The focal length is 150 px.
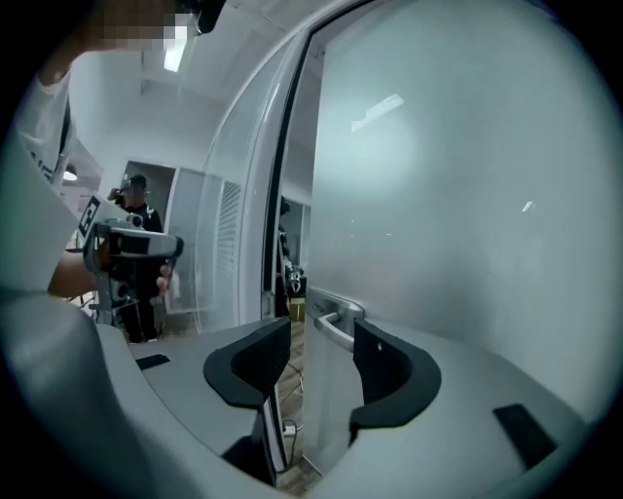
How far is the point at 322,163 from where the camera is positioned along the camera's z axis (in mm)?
352

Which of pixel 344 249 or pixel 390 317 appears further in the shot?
pixel 344 249

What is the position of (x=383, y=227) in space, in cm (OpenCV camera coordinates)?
(11.5, -3.3, 23.0)

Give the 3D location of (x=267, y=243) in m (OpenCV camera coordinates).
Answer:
(-0.099, -0.008, 0.302)

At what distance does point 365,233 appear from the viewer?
254 mm

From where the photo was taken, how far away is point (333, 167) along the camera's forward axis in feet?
1.062

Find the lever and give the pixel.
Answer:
[335,319]

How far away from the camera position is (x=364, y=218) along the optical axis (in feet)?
0.843

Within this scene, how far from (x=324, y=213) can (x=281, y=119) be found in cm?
27.6

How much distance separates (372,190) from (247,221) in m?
0.249

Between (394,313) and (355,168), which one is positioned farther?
(355,168)

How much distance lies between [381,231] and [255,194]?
252 mm

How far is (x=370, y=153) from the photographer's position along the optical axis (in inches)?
9.91

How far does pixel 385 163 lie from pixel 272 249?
0.281 metres

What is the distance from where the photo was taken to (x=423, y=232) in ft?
0.598

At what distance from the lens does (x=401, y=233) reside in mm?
207

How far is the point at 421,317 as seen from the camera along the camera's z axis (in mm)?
169
